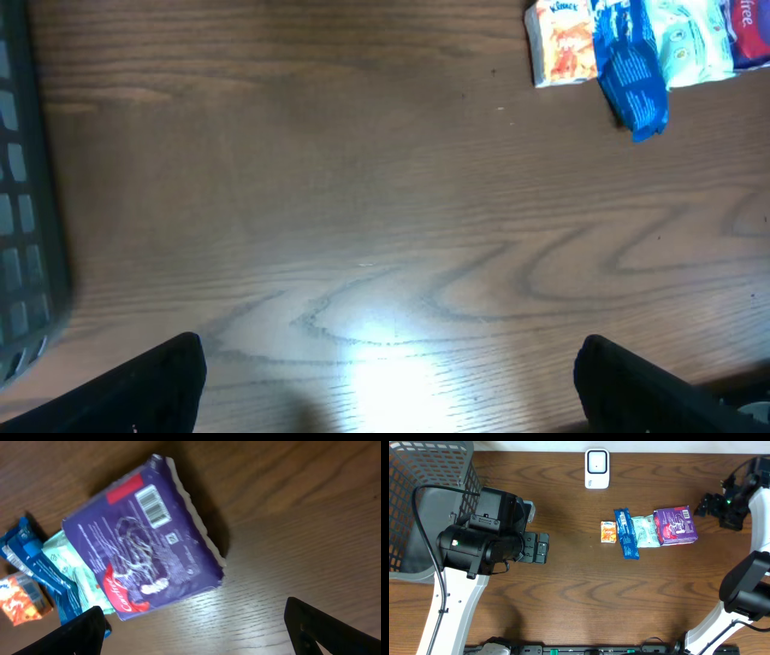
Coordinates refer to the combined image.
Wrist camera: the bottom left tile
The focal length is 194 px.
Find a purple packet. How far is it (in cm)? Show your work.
Location: (143, 543)
Edges: (111, 483), (172, 602)
Size in pixels = √((172 - 111)² + (602 - 483)²) = 134 px
Actual size ≈ 12.4 cm
Depth = focal length · actual size / size in pixels = 194 · 12.4 / 134 = 18.0 cm
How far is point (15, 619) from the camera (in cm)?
28.3
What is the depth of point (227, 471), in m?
0.19
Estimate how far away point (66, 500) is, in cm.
23.8
